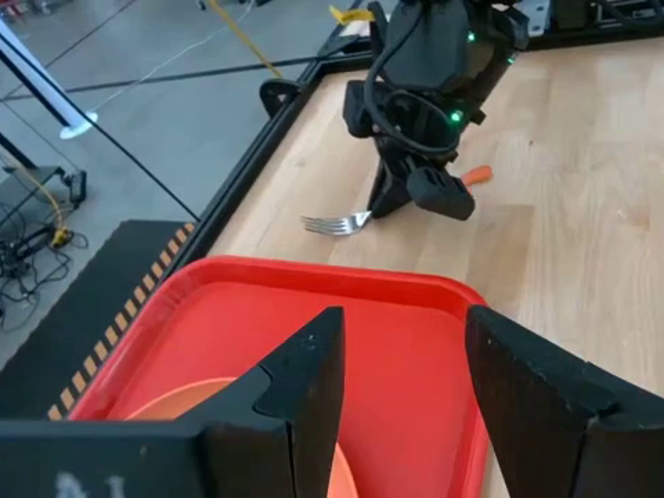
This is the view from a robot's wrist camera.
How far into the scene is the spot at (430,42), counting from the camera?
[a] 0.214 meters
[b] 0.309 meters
[b]
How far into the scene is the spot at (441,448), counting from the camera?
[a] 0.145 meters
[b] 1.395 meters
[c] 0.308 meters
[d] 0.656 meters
[c]
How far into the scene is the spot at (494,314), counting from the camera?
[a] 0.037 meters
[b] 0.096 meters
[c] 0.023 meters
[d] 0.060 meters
[b]
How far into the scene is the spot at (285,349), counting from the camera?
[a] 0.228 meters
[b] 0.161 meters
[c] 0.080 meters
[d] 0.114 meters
[c]
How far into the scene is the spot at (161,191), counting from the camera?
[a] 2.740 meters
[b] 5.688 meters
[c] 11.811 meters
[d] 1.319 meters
[a]
